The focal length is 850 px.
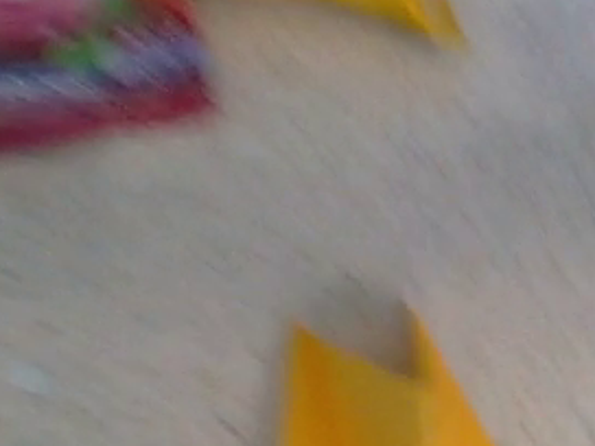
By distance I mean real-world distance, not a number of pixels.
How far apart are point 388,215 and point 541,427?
9.2 cm

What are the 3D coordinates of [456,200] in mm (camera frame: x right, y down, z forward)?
(61, -9, 329)

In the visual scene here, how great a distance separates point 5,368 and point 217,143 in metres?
0.114

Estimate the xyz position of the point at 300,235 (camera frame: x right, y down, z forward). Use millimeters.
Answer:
(1, 4, 322)

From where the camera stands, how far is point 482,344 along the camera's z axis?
31.3 cm

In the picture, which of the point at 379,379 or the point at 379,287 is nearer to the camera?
the point at 379,379

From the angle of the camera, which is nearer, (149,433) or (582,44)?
(149,433)

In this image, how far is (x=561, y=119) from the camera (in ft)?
1.120

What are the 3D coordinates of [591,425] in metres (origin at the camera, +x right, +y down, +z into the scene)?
(0.103, 0.070, 0.305)

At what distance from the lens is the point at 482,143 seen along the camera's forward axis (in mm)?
337

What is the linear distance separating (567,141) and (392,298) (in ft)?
0.316

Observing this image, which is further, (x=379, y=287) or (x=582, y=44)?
(x=582, y=44)

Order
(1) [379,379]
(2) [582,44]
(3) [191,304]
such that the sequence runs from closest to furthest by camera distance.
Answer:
(1) [379,379] < (3) [191,304] < (2) [582,44]

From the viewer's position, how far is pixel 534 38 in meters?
0.352

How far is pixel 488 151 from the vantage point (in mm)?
336

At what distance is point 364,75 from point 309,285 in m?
0.090

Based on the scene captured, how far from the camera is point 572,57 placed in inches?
13.80

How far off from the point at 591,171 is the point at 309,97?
0.114m

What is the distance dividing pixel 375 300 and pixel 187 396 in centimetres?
7.6

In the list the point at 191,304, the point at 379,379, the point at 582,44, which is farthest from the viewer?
the point at 582,44

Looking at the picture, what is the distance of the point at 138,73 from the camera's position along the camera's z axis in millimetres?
326

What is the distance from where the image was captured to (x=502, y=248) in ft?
1.063

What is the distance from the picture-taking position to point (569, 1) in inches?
14.13
